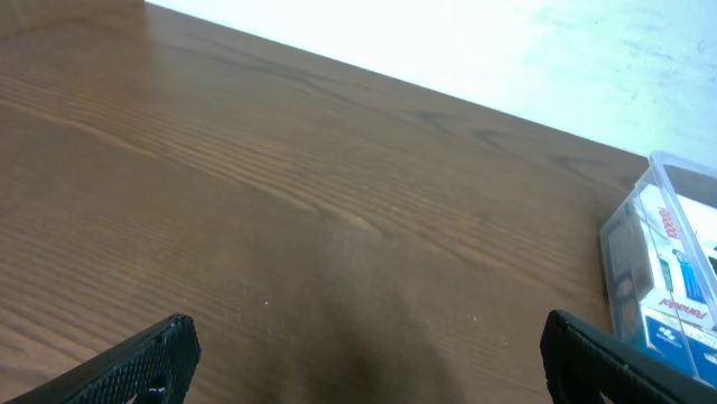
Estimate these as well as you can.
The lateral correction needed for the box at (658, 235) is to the right.
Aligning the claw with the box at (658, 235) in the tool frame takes 256 mm to the right and 90 mm down.
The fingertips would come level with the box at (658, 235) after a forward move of 197 mm.
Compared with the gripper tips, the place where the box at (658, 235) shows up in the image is higher.
